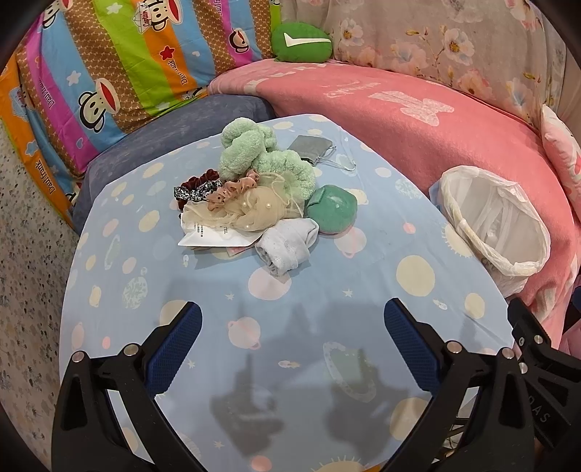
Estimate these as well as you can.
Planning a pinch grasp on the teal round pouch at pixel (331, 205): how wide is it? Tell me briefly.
Edge to edge, the teal round pouch at pixel (331, 205) spans 62 mm.

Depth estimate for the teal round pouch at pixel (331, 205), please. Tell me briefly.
Along the camera's viewing axis, the teal round pouch at pixel (331, 205) is 267 mm out.

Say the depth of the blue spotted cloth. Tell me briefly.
Looking through the camera, the blue spotted cloth is about 183 mm away.

